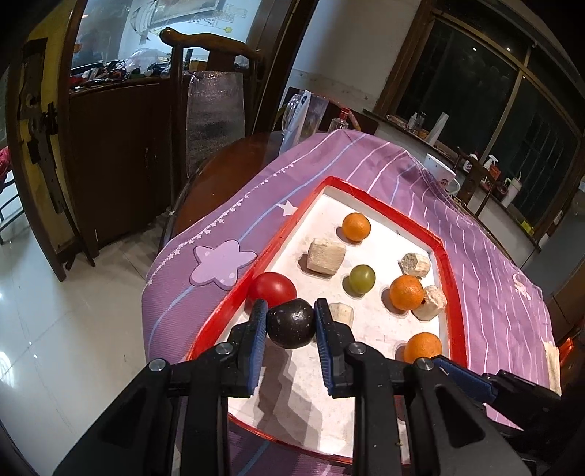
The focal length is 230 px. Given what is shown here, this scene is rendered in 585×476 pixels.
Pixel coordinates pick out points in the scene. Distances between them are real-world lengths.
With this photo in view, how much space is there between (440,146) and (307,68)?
1.222 meters

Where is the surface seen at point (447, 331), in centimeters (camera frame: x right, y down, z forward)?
(16.7, 9.1, 18.5)

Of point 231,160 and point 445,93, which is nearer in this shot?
point 231,160

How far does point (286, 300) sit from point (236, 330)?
58 millimetres

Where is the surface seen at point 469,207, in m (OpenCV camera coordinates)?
(1.339, -0.295, 1.279)

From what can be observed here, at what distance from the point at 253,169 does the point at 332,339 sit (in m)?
0.358

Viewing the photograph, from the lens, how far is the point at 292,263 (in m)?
0.205

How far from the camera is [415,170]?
0.481 metres

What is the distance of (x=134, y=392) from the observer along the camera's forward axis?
49 mm

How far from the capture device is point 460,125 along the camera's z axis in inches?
45.06

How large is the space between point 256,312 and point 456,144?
1.872m

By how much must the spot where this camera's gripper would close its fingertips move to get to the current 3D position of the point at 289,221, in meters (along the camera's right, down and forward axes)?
(-0.002, -0.057, 0.071)

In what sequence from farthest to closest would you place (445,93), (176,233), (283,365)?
(445,93), (176,233), (283,365)

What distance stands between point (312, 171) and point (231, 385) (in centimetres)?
34.0

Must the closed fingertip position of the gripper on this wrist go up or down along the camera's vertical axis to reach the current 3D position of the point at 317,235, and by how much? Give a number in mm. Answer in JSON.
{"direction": "up", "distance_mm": 47}

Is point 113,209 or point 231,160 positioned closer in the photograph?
point 231,160

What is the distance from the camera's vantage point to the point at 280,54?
1197mm

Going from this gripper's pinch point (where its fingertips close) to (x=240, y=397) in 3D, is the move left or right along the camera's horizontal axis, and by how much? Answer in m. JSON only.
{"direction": "left", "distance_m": 0.017}

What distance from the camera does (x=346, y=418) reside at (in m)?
0.116

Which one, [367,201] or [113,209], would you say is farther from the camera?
[113,209]

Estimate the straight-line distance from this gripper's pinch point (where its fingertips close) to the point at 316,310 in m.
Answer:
0.024

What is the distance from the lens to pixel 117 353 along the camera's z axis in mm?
625

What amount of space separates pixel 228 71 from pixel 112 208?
2.798 feet

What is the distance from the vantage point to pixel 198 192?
290 mm

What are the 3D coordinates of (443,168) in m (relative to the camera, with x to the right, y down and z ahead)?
(0.400, -0.205, 0.466)

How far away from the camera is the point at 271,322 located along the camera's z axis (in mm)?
113

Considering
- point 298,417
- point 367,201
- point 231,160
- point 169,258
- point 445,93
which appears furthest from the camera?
point 445,93
